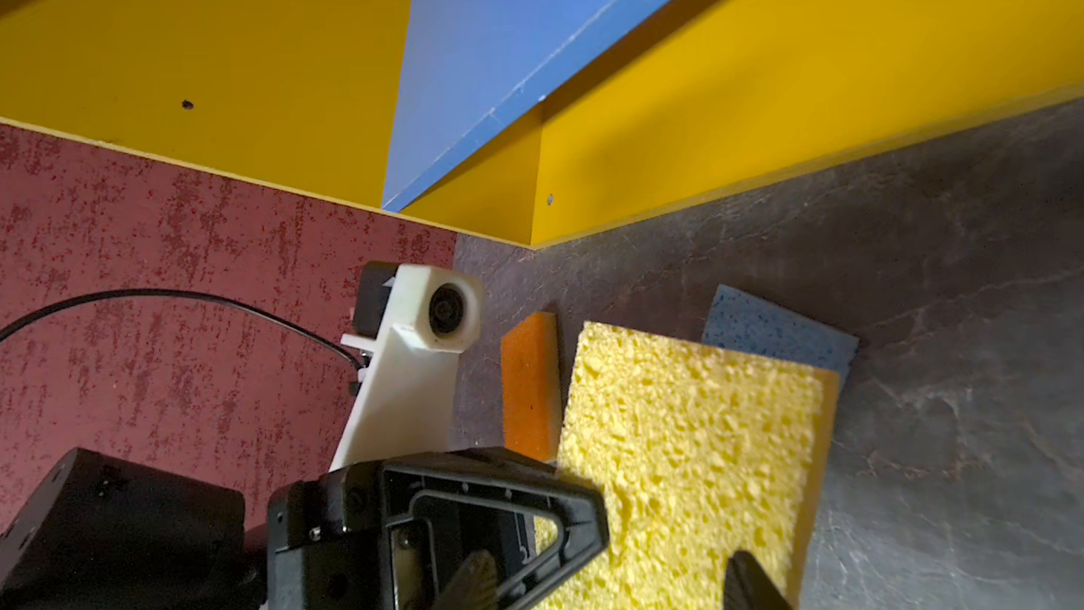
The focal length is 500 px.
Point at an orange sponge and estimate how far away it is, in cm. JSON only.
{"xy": [529, 347], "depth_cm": 42.5}
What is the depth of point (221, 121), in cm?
34.2
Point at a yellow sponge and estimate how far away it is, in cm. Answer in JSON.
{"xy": [696, 431], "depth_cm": 13.4}
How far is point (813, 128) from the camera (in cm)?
23.8
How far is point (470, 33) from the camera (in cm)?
26.1
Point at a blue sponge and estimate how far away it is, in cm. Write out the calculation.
Location: (746, 325)
Opposite edges: (709, 313), (851, 360)
Span in the image = sqrt((851 - 709)**2 + (360 - 313)**2) = 150 px
Physical span ~ 7.5 cm
Distance = focal length * physical span / span in the image = 500 * 7.5 / 150 = 25.0 cm
